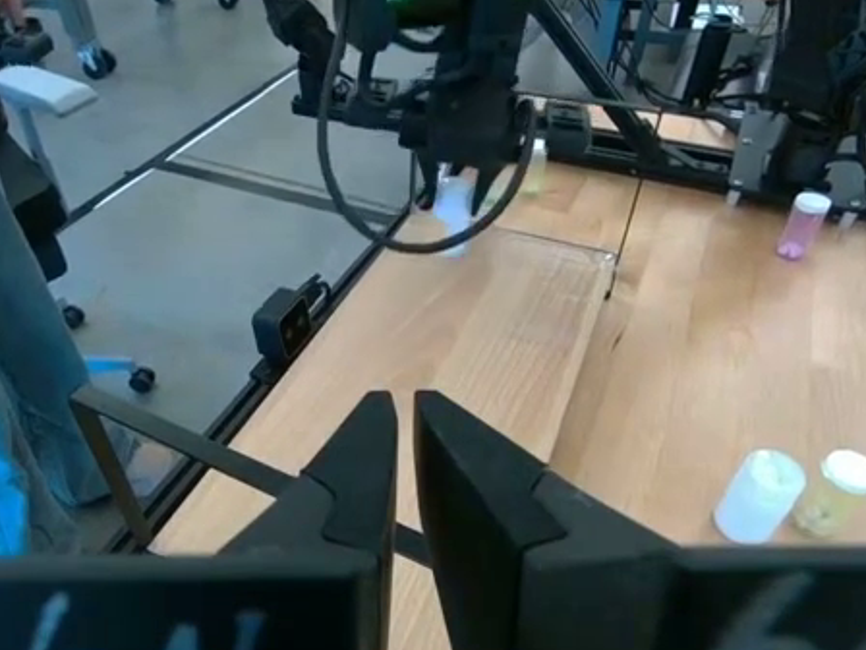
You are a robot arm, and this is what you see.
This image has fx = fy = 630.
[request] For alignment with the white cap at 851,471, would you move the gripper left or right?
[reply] Right
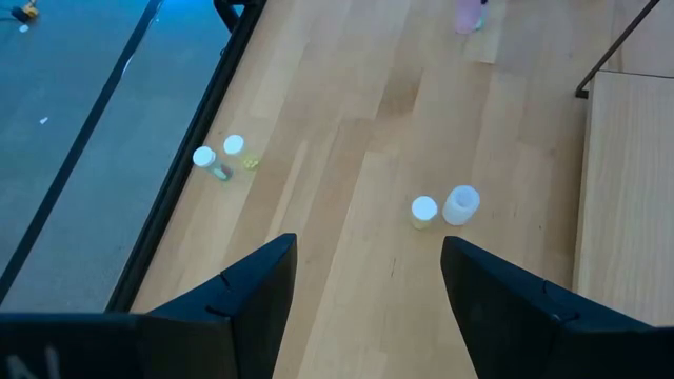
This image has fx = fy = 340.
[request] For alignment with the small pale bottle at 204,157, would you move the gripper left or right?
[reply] Left
